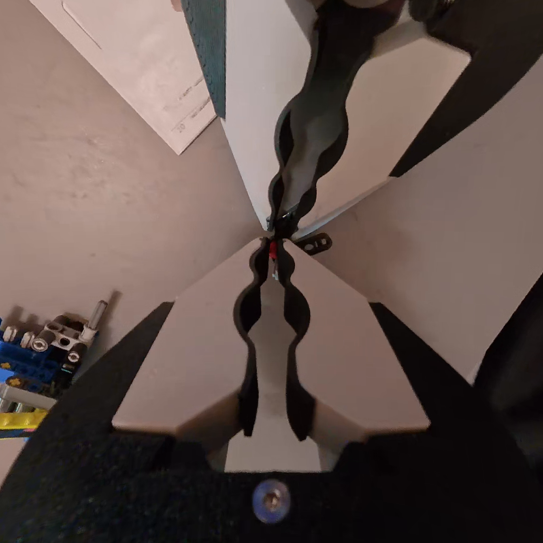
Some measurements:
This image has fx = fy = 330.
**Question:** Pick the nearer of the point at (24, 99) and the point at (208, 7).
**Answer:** point at (208, 7)

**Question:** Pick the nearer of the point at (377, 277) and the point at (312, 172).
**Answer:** point at (312, 172)

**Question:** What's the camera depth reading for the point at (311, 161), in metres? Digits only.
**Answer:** 0.169

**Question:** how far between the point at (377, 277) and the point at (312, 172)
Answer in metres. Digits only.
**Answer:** 0.074

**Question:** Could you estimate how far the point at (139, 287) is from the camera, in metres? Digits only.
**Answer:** 0.180

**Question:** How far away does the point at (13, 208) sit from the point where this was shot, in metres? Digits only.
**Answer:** 0.158

